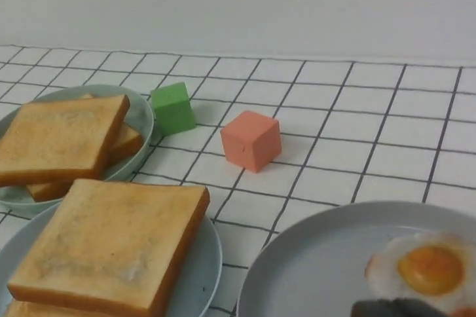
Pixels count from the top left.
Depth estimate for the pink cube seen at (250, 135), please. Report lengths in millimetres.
490
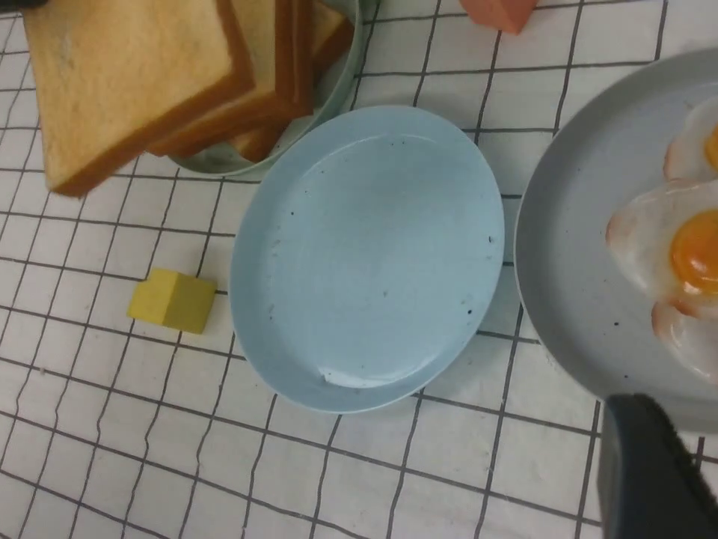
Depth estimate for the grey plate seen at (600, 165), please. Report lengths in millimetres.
359
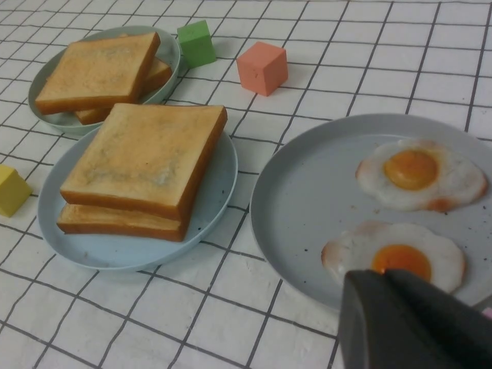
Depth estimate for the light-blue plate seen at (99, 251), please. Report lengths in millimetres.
399
